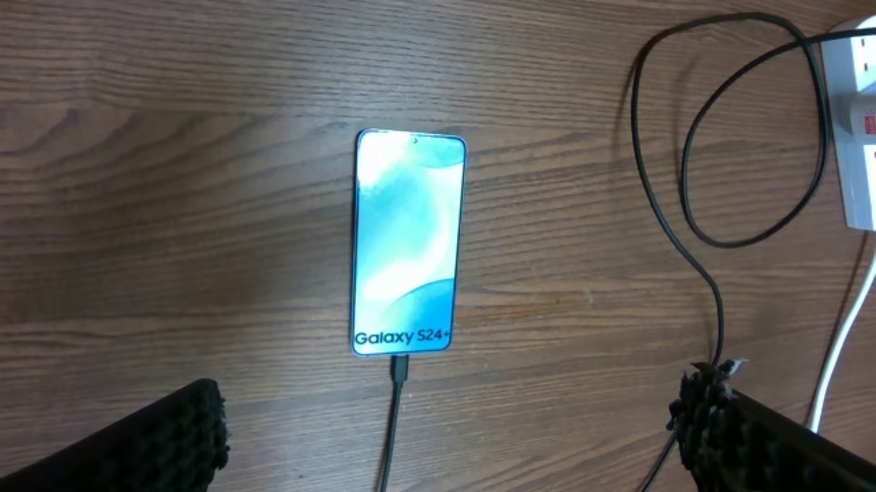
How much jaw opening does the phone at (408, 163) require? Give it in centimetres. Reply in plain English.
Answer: About 7.4 centimetres across.
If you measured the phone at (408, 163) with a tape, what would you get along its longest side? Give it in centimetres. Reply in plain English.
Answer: around 15.7 centimetres
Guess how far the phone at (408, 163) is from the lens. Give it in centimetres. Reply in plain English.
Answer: The depth is 29.9 centimetres.
